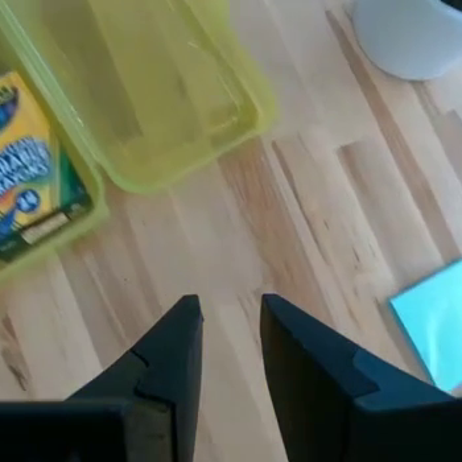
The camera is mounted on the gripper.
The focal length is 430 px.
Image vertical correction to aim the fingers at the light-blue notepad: down
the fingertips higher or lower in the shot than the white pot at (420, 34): lower
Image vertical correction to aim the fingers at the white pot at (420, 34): up
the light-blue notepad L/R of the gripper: right
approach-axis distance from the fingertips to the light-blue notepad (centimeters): 18.4
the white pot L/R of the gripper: right
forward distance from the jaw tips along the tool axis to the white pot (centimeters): 24.4
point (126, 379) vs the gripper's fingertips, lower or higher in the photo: lower
